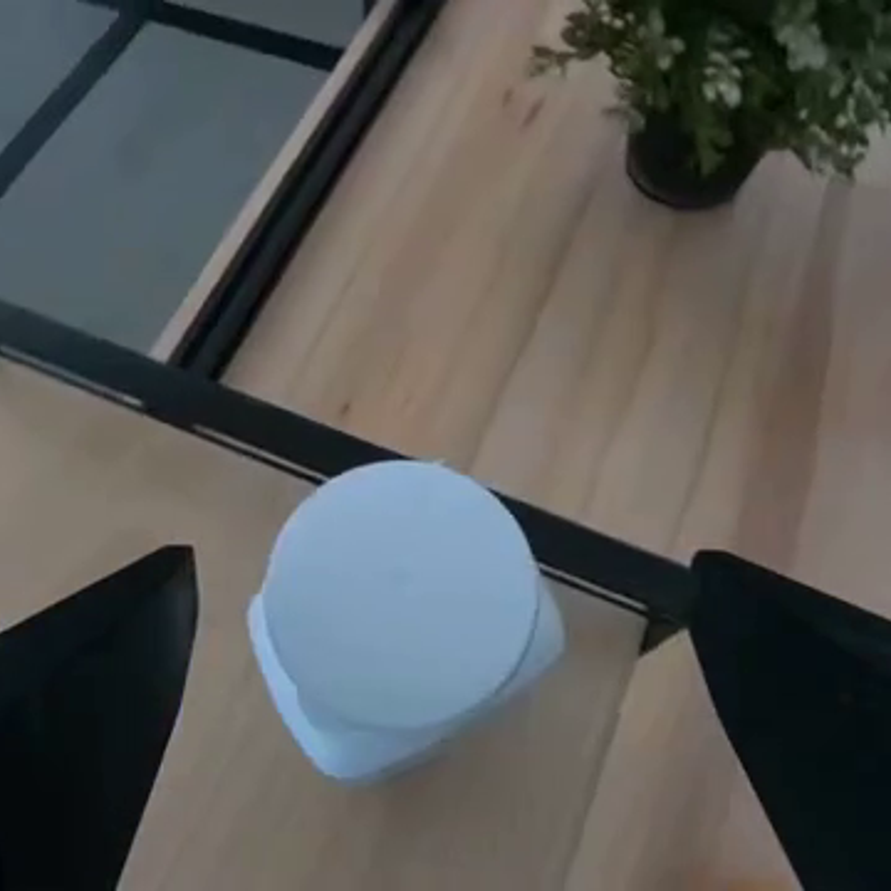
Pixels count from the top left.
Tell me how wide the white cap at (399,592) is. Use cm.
About 3.9cm
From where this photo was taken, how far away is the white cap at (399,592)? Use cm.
About 11.2cm
